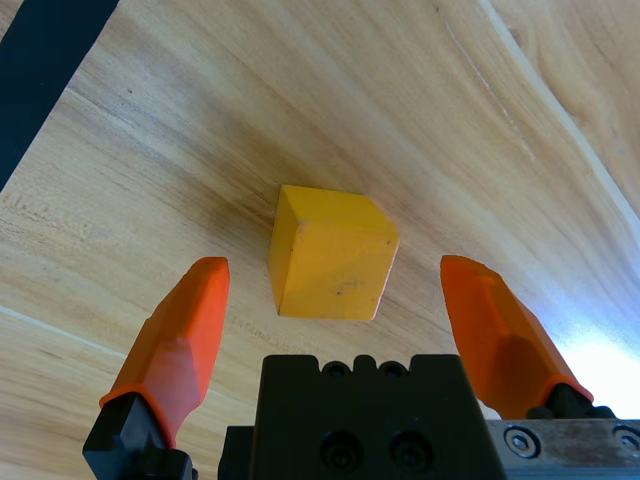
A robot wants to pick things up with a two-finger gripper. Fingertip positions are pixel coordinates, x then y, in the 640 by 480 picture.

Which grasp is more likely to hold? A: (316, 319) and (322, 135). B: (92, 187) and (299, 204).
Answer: A

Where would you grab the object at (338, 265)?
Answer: [[269, 307], [379, 158]]

